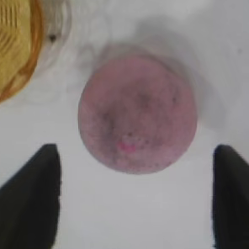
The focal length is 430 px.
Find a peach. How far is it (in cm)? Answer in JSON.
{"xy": [136, 114], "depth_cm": 20.4}
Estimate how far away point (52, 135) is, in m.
0.266
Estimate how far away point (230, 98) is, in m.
0.235
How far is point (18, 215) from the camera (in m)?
0.084
